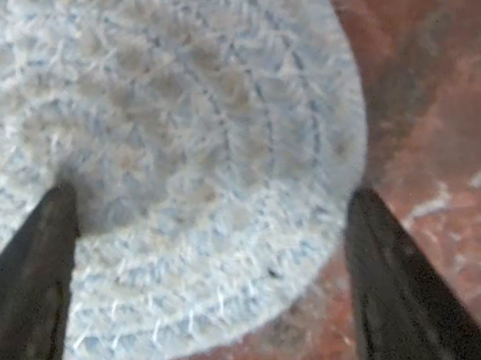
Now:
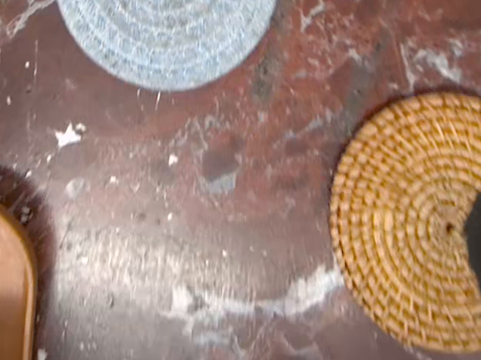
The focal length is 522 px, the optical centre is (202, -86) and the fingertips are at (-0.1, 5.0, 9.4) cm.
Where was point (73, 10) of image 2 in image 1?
out of view
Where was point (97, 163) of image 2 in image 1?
out of view
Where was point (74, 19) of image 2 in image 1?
out of view
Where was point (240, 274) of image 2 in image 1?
out of view
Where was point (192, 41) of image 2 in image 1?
[131, 294]
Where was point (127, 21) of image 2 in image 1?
out of view
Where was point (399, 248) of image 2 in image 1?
out of view
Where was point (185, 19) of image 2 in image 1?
[114, 255]
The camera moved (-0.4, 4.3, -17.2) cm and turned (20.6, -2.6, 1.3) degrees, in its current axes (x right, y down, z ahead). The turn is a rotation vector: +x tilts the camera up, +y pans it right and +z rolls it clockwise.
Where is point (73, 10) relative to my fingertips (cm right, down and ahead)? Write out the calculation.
Match in image 1: out of view, so can't triangulate
Depth by eye ≈ 24.7 cm
Right of the camera ≈ -6.1 cm
Down from the camera ≈ 4.2 cm
From the fingertips = (right, down, depth) − fingertips = (-6.1, 4.2, 24.7) − (-0.1, 5.0, 9.4) = (-6.0, -0.8, 15.3) cm
Would the fingertips close on that exact spot? no
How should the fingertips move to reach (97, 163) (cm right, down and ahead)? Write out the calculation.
Match in image 1: out of view, so can't triangulate
Depth by eye ≈ 25.0 cm
Right of the camera ≈ -5.0 cm
Down from the camera ≈ 11.2 cm
From the fingertips = (right, down, depth) − fingertips = (-5.0, 11.2, 25.0) − (-0.1, 5.0, 9.4) = (-4.9, 6.2, 15.6) cm
Would the fingertips close on that exact spot? no
